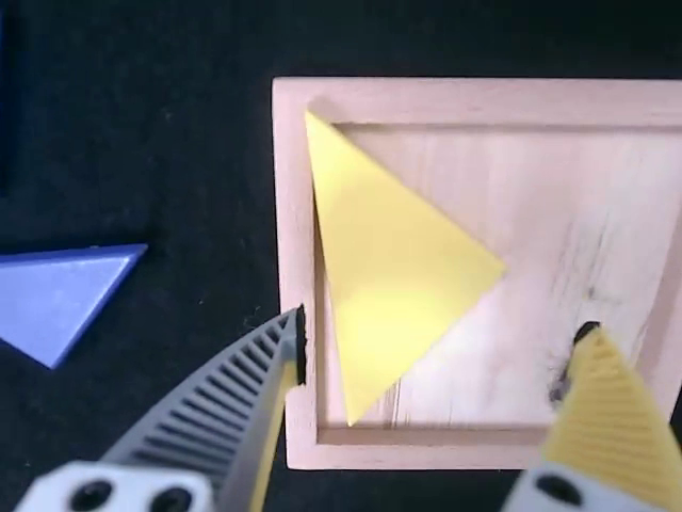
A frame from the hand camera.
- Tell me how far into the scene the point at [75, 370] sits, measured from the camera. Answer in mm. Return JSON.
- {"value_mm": 147}
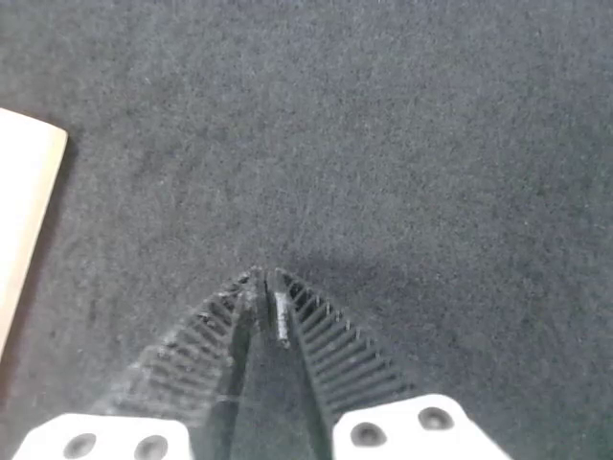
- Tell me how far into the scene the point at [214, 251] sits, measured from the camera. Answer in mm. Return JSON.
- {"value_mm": 132}
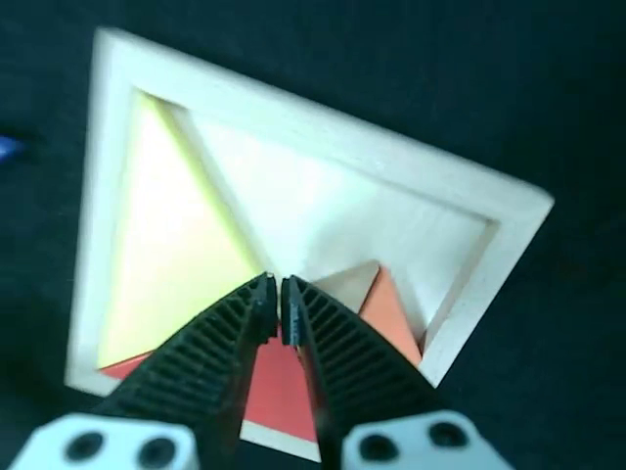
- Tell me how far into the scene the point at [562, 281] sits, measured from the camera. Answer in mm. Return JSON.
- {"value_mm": 137}
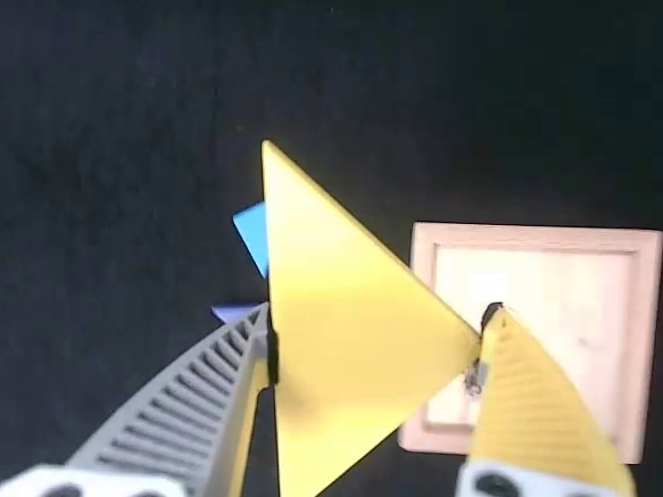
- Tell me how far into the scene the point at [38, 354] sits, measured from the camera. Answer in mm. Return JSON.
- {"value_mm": 276}
